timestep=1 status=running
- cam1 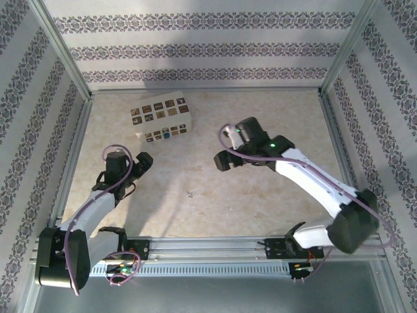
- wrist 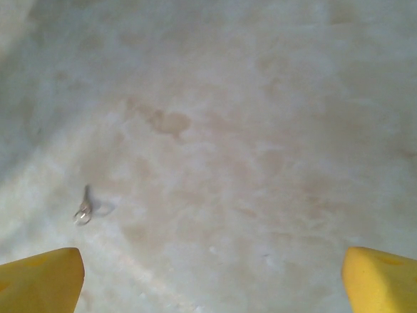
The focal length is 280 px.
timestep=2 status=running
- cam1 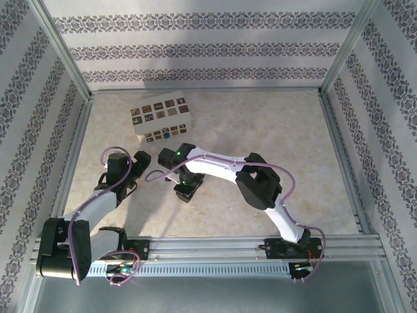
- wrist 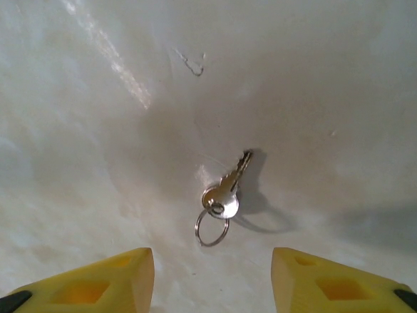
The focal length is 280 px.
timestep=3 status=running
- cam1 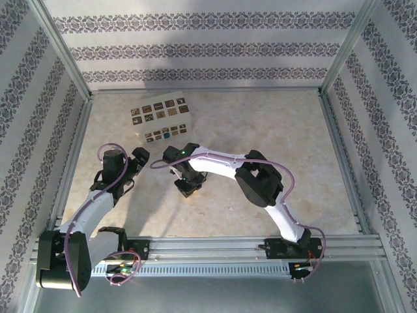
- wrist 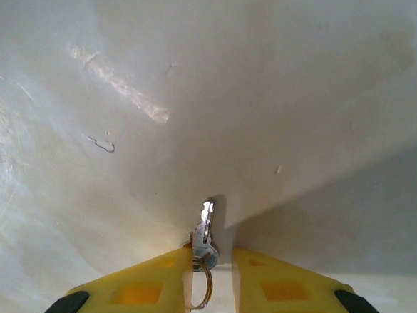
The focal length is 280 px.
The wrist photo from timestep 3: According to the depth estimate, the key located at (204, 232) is 9 centimeters from the camera.
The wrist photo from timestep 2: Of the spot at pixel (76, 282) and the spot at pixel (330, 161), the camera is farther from the spot at pixel (330, 161).
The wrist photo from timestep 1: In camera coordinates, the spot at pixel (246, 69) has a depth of 28 centimeters.
